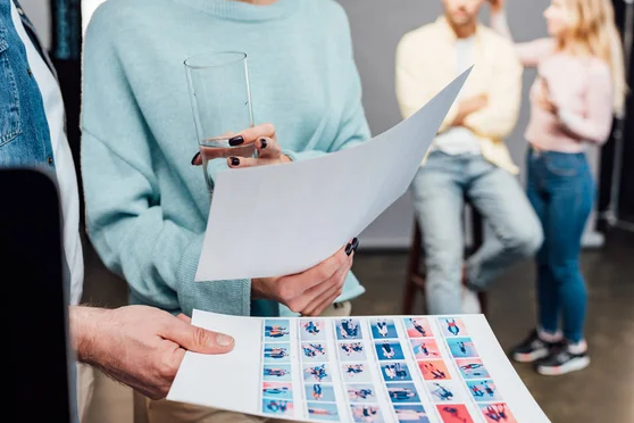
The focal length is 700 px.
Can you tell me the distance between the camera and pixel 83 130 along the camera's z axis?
1.02m

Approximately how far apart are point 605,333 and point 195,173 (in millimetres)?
2749

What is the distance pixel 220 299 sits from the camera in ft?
3.06

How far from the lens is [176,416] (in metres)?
1.06

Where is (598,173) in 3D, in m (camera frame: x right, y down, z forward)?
(1.83, -0.25, 4.51)

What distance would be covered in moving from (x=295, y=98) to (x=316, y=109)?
4 cm

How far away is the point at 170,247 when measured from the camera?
0.95 m

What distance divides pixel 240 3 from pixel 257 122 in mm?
186

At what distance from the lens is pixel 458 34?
2.69 m

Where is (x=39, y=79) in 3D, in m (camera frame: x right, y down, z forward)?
(-0.38, -0.18, 0.94)

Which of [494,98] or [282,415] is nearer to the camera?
[282,415]

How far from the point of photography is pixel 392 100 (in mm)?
4230

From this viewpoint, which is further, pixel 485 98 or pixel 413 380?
pixel 485 98

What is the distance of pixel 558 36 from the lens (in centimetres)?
293

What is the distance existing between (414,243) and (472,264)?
10.8 inches

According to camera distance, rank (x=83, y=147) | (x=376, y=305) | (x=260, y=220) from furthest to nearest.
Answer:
(x=376, y=305) → (x=83, y=147) → (x=260, y=220)

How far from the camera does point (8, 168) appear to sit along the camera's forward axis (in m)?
0.31

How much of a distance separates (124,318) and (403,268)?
345cm

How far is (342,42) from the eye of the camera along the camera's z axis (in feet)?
3.81

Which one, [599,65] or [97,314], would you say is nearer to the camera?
[97,314]

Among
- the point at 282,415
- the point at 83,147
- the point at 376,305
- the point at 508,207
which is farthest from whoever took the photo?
the point at 376,305

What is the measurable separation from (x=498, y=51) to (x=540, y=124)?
1.28 feet

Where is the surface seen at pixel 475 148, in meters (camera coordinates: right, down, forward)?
(0.59, -0.23, 2.57)
